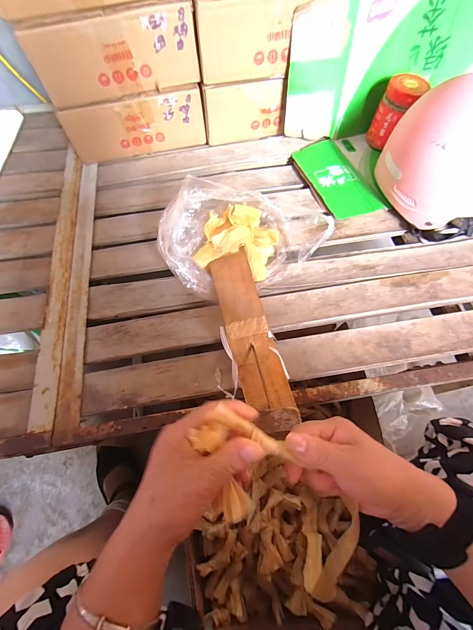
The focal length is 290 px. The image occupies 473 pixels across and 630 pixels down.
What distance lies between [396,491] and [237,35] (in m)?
0.65

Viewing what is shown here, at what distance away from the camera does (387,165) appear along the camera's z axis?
1.556ft

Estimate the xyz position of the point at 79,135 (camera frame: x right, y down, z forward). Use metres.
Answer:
(-0.306, -0.350, 0.557)

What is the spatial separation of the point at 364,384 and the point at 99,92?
0.64 m

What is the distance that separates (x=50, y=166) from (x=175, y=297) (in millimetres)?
448

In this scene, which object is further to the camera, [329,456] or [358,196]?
[358,196]

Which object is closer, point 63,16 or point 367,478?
point 367,478

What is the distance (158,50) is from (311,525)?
0.78 m

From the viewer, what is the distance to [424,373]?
1.277ft

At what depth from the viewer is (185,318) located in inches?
17.16

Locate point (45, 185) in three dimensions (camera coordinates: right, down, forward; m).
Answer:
(-0.391, -0.266, 0.584)

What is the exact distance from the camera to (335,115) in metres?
0.56

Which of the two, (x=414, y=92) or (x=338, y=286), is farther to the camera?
(x=414, y=92)

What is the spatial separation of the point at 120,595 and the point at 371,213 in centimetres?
58.9

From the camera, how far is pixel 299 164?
55.9cm

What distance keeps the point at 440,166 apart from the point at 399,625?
1.895ft

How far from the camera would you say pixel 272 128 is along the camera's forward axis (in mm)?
598

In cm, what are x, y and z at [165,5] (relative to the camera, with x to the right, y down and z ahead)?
(-10.6, -46.5, 42.9)

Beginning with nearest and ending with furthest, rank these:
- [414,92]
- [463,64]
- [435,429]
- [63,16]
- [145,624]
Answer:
[145,624] < [435,429] < [63,16] < [414,92] < [463,64]

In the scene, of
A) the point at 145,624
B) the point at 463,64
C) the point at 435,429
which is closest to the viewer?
the point at 145,624

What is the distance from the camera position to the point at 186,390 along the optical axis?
391 mm

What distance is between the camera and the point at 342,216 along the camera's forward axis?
508mm

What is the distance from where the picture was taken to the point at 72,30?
0.42m
